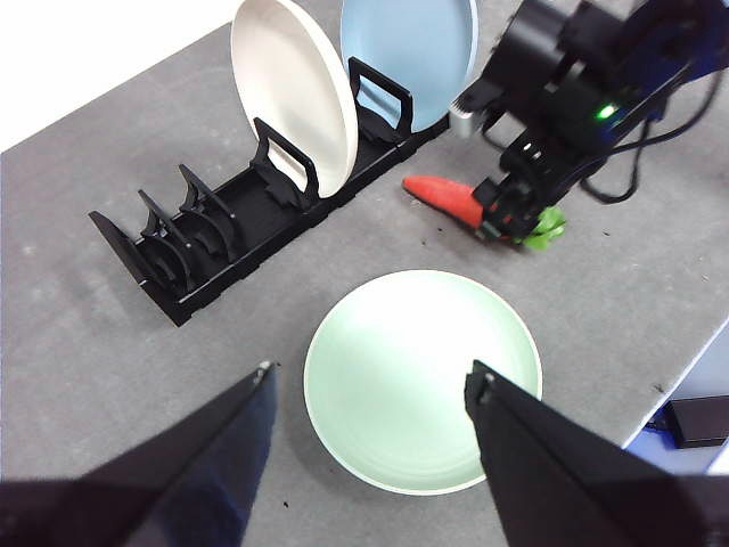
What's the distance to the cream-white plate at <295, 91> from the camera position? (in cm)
54.1 centimeters
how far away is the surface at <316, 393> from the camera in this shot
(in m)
0.447 meters
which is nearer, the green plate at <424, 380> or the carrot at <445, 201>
the green plate
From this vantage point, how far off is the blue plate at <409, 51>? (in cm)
59.2 centimeters
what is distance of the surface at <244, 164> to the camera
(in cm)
64.7 centimeters
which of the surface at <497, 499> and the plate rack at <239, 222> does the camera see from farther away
the plate rack at <239, 222>
